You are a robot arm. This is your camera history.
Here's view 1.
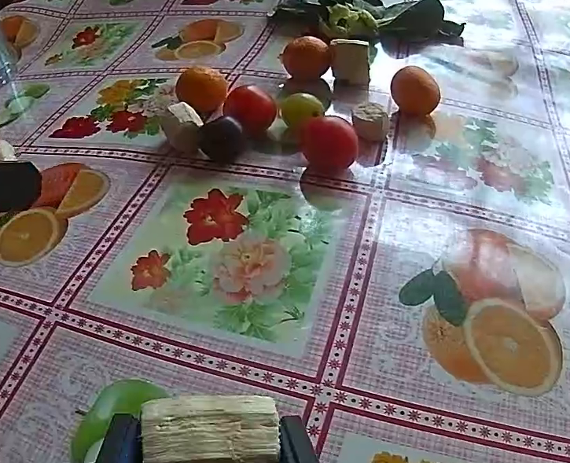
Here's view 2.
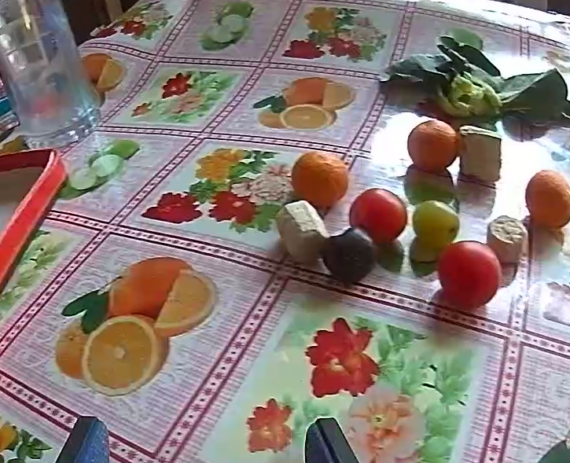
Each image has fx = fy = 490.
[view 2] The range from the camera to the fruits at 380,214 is 25.1 centimetres.
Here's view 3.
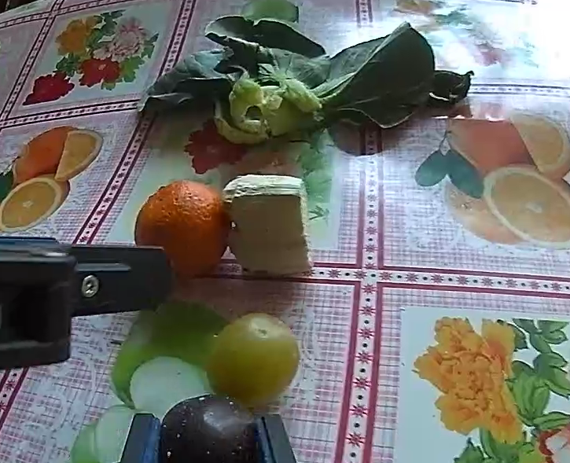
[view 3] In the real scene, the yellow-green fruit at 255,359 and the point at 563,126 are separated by 19.7 centimetres, point to point.
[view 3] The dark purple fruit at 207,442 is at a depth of 10.5 centimetres.
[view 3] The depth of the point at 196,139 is 24.8 centimetres.
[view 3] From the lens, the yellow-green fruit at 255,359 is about 13.0 centimetres away.
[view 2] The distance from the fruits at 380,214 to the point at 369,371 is 8.4 centimetres.
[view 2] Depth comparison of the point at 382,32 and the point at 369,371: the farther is the point at 382,32.
